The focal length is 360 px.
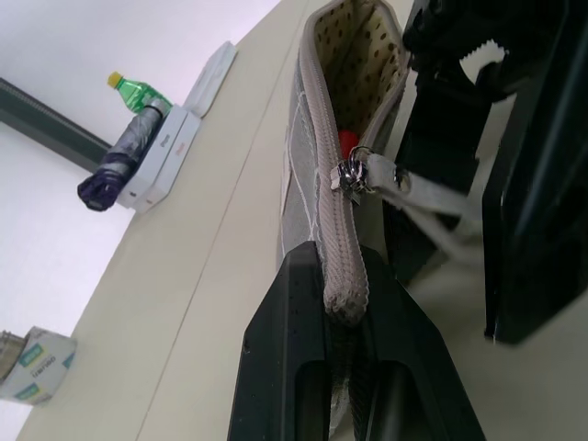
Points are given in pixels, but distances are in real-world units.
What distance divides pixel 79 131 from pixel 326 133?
3.031 feet

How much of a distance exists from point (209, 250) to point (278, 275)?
28.0 centimetres

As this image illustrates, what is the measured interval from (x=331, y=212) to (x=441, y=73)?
0.084 meters

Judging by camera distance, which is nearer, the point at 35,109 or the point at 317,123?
the point at 317,123

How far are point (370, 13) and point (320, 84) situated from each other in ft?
0.196

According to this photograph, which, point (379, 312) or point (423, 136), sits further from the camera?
point (423, 136)

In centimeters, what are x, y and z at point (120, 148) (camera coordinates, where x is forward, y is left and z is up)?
(54.0, 25.7, 10.9)

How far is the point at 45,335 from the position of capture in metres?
0.463

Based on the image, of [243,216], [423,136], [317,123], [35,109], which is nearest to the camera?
[317,123]

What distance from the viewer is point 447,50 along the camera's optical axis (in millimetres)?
118

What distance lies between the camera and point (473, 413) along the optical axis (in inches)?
2.14

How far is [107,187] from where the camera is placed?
509mm

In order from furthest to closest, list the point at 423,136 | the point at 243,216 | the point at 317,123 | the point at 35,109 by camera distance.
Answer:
the point at 35,109 → the point at 243,216 → the point at 423,136 → the point at 317,123

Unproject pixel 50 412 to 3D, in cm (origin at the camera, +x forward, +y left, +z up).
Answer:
(44.1, 29.8, -23.6)

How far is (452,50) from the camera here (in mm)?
118

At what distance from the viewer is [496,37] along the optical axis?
0.106m

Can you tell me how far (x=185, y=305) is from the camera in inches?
12.63

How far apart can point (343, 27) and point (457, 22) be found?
0.196 ft

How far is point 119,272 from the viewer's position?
21.30 inches

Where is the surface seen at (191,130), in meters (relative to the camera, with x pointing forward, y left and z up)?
(0.616, 0.172, 0.155)

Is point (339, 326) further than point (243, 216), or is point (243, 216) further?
point (243, 216)

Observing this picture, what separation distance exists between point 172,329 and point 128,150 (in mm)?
331

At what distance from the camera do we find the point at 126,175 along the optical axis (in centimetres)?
52.7
